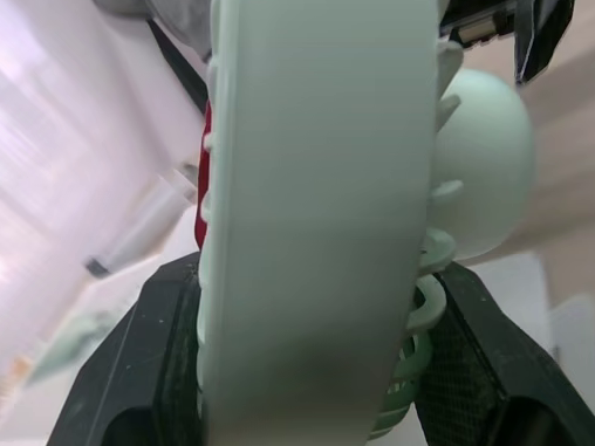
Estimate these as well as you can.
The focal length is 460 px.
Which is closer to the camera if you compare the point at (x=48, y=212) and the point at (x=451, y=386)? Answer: the point at (x=451, y=386)
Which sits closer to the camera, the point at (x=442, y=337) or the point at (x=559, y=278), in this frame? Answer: the point at (x=442, y=337)
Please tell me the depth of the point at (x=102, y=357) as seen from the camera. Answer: around 0.061 m
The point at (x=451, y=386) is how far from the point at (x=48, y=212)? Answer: around 0.871 m
